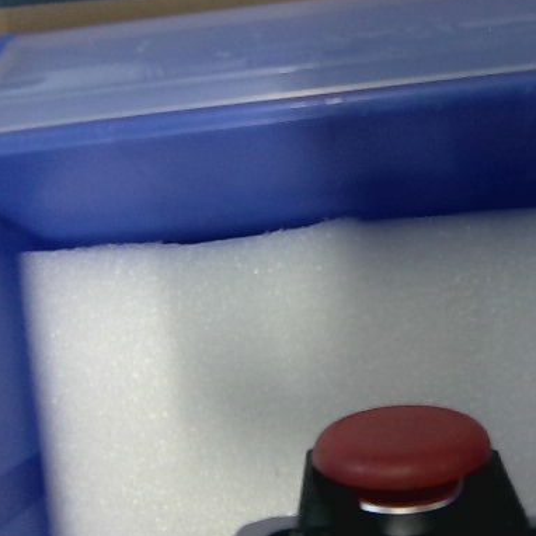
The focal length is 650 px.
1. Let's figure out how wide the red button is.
Approx. 3.7 cm.
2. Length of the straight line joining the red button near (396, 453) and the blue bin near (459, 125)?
Approx. 6.9 cm.
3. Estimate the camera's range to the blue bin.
Approx. 13.7 cm.
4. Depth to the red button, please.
Approx. 13.2 cm.
